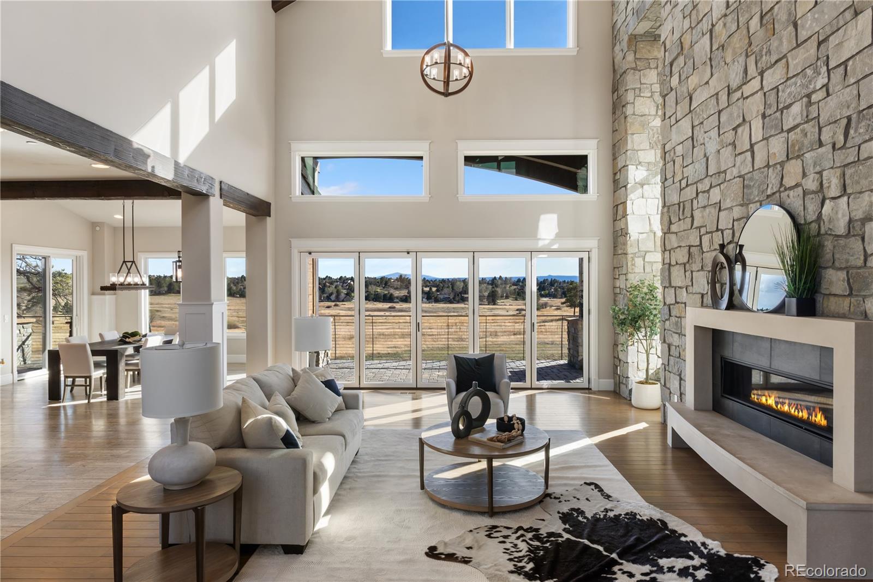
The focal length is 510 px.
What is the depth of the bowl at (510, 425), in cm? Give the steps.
Edges: (495, 424), (525, 423)
Physical size ≈ 27.3 cm
Size in the image = √((525 − 495)² + (424 − 423)²) = 30 px
Distance = focal length × physical size ÷ size in the image = 510 × 27.3 ÷ 30 = 464.1 cm
